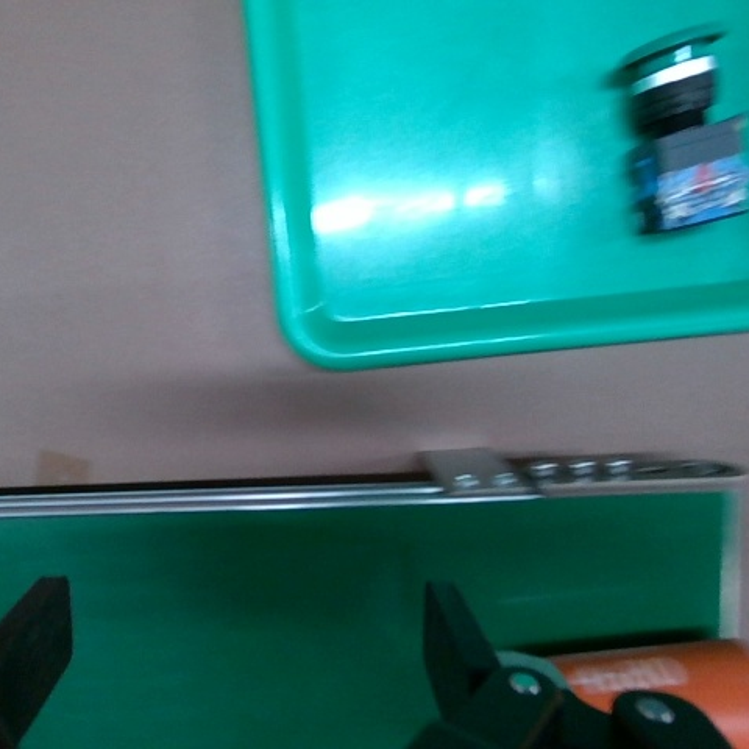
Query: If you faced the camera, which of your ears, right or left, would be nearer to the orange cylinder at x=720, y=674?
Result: Left.
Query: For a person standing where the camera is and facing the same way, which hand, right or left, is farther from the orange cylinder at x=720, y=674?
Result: Left.
